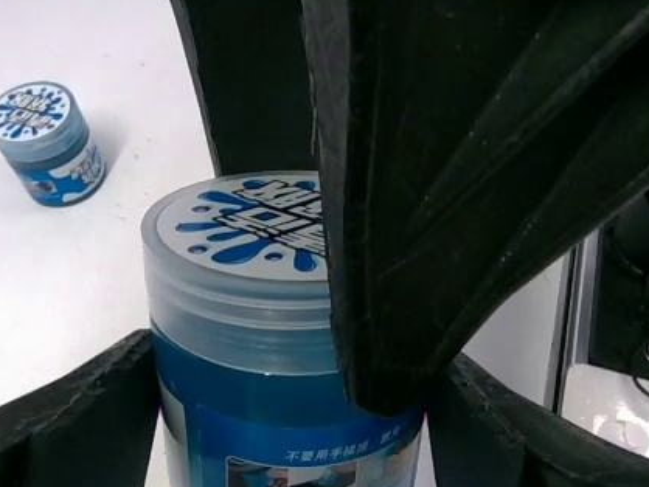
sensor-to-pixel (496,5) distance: 8.4 cm.
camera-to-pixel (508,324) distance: 40.6 cm.
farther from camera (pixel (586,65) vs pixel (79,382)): Pixel (79,382).
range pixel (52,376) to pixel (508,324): 30.3 cm.
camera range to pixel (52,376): 38.9 cm.
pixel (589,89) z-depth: 9.5 cm.
